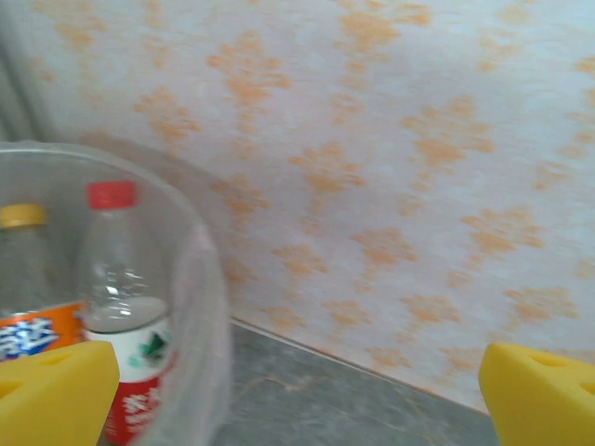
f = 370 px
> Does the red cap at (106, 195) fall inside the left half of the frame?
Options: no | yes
yes
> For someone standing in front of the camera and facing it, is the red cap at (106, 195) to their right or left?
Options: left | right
right
